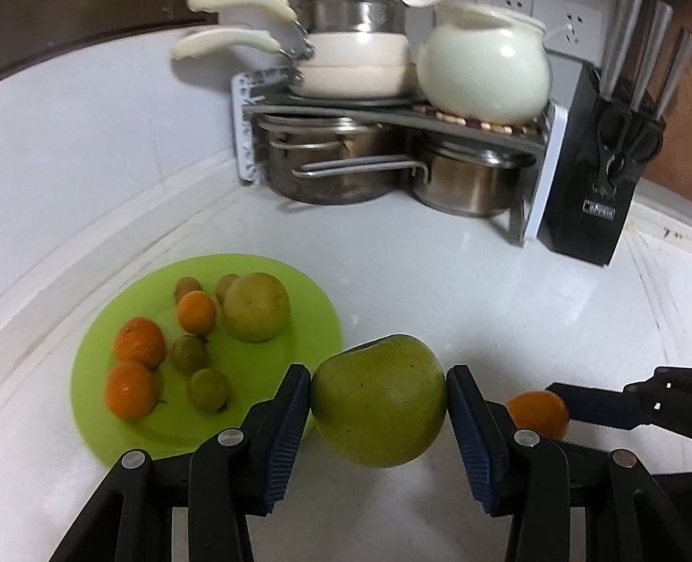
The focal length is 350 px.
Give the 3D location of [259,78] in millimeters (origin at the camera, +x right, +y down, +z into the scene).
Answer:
(-123, -273, 399)

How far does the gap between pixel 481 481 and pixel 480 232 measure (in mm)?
361

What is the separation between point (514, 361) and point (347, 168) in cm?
25.2

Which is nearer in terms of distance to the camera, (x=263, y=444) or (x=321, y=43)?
(x=263, y=444)

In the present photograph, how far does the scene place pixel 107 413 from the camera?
18.1cm

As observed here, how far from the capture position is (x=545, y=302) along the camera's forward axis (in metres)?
0.287

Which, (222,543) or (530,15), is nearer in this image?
(222,543)

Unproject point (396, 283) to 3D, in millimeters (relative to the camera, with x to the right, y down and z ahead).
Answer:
(46, 2, 313)

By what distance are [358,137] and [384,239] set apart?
12.4 centimetres

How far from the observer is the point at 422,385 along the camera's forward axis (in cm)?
10.3

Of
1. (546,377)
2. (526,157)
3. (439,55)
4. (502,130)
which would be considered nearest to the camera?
(546,377)

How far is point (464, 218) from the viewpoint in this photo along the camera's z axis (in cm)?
41.5

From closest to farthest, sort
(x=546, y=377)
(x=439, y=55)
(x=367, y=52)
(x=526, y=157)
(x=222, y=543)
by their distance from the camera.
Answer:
(x=222, y=543) < (x=546, y=377) < (x=439, y=55) < (x=367, y=52) < (x=526, y=157)

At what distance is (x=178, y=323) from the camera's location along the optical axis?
0.262 metres

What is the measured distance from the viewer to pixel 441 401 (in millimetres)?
106

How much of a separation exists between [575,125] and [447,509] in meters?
0.397

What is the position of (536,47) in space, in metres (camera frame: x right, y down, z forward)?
(0.185, -0.239, 0.248)

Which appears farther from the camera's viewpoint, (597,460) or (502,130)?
(502,130)

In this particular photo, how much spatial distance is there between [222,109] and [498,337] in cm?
43.9

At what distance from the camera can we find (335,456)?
0.610ft

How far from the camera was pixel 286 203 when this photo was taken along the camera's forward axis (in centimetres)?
44.1

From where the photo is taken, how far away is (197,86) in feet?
1.174

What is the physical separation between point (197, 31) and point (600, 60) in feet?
1.805
